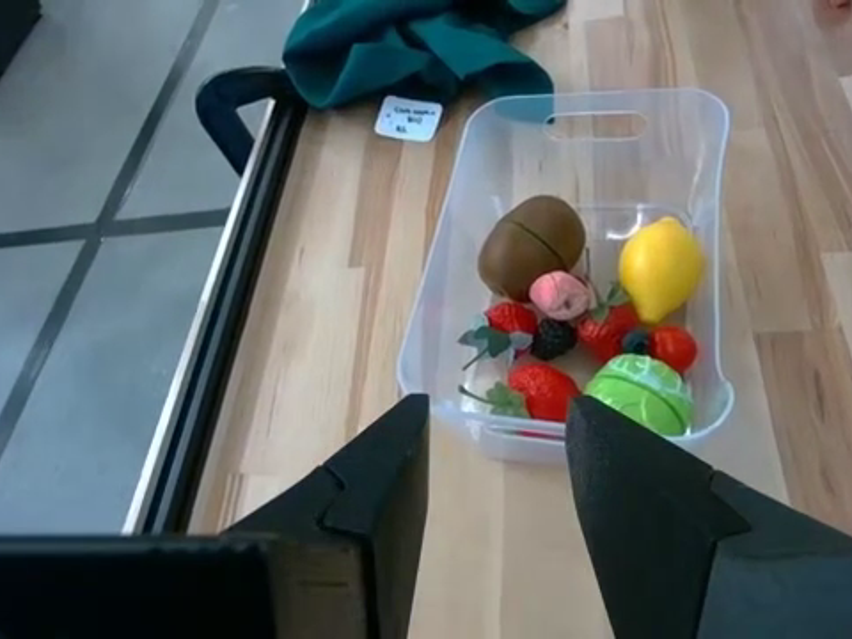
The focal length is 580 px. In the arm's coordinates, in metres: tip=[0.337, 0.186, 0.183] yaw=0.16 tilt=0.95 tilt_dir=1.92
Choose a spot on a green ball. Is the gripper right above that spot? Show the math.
Green ball: at (639, 391)
Going straight down, the gripper lands at: (588, 587)
Error right in the image ≈ 0.035 m
Error up in the image ≈ 0.067 m
Image right, in the arm's axes = (cos(yaw), sin(yaw)) = (cos(0.16), sin(0.16)) = (0.987, 0.159)
Image up, in the arm's axes = (-sin(yaw), cos(yaw)) = (-0.159, 0.987)
Move = error right × image right + error up × image up = 0.035 × (0.987, 0.159) + 0.067 × (-0.159, 0.987) = (0.024, 0.072) m
New position = tip + move = (0.337, 0.186) + (0.024, 0.072) = (0.361, 0.258) m
Distance to move = √(0.024² + 0.072²) = 0.076 m
Lined up (within 0.02 m)? 0.076 ≥ 0.02, so no
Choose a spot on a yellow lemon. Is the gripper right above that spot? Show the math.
Yellow lemon: at (659, 267)
Going straight down, the gripper lands at: (588, 587)
Error right in the image ≈ 0.056 m
Error up in the image ≈ 0.140 m
Image right, in the arm's axes = (cos(yaw), sin(yaw)) = (cos(0.16), sin(0.16)) = (0.987, 0.159)
Image up, in the arm's axes = (-sin(yaw), cos(yaw)) = (-0.159, 0.987)
Move = error right × image right + error up × image up = 0.056 × (0.987, 0.159) + 0.140 × (-0.159, 0.987) = (0.033, 0.147) m
New position = tip + move = (0.337, 0.186) + (0.033, 0.147) = (0.370, 0.333) m
Distance to move = √(0.033² + 0.147²) = 0.151 m
Lined up (within 0.02 m)? 0.151 ≥ 0.02, so no
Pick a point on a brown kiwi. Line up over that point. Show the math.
Brown kiwi: at (531, 247)
Going straight down, the gripper lands at: (588, 587)
Error right in the image ≈ -0.006 m
Error up in the image ≈ 0.163 m
Image right, in the arm's axes = (cos(yaw), sin(yaw)) = (cos(0.16), sin(0.16)) = (0.987, 0.159)
Image up, in the arm's axes = (-sin(yaw), cos(yaw)) = (-0.159, 0.987)
Move = error right × image right + error up × image up = -0.006 × (0.987, 0.159) + 0.163 × (-0.159, 0.987) = (-0.032, 0.160) m
New position = tip + move = (0.337, 0.186) + (-0.032, 0.160) = (0.305, 0.346) m
Distance to move = √((-0.032)² + 0.160²) = 0.163 m
Lined up to begin with (within 0.02 m)? 0.163 ≥ 0.02, so no
